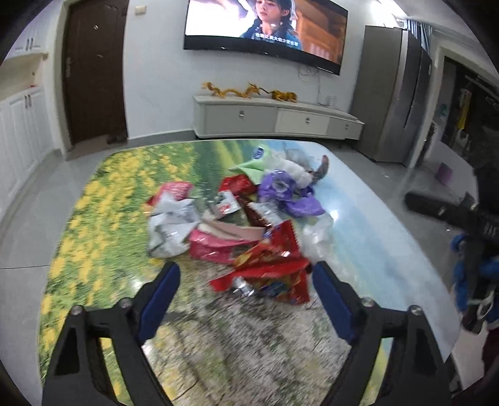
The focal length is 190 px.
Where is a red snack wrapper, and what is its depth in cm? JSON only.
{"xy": [239, 185], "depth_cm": 27.1}
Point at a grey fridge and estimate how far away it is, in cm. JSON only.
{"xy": [389, 102], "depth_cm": 135.9}
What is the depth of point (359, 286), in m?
0.185
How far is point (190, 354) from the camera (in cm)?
12.3
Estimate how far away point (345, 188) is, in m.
0.344
